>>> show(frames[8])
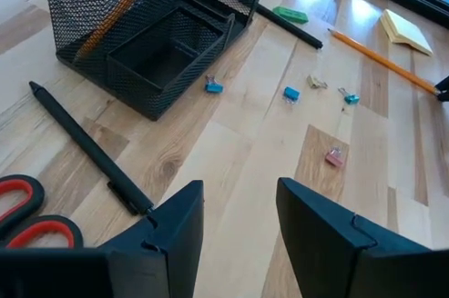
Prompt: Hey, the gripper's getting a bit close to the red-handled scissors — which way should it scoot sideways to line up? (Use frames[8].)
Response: Left.

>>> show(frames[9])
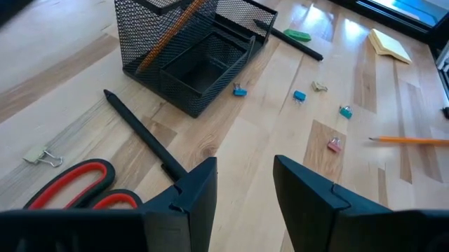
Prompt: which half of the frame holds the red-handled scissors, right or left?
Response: Left.

